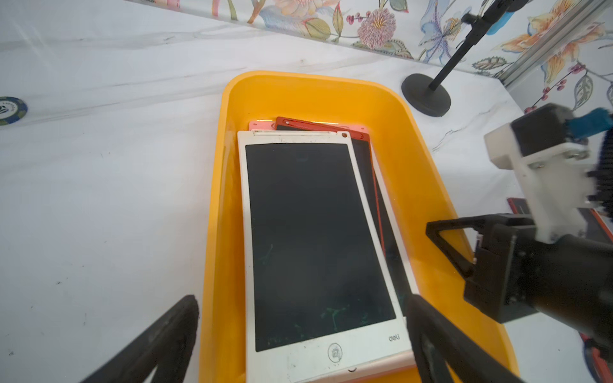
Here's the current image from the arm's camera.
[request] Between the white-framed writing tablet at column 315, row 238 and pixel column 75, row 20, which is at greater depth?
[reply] pixel column 75, row 20
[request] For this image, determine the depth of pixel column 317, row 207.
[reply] 25.1 cm
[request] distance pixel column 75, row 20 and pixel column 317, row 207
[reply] 46.6 cm
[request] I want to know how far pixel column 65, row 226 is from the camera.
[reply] 21.0 cm
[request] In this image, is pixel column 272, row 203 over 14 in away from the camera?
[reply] no
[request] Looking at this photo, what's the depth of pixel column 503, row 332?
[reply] 18.1 cm
